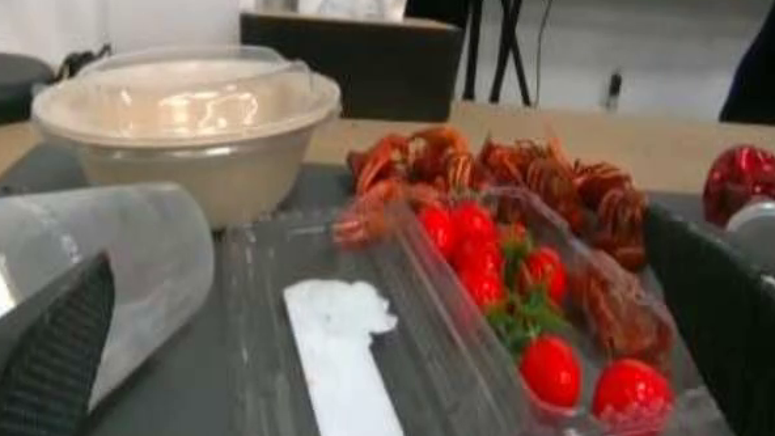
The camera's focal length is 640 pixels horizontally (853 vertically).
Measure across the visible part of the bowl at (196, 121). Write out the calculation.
Real span: about 16.2 cm
Edge pixels: (77, 77), (302, 161)
Span in the image = sqrt((302 - 77)^2 + (161 - 77)^2) = 240 px
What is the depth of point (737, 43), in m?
2.73
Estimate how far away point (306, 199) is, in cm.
48.7
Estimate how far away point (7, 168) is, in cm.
50.2
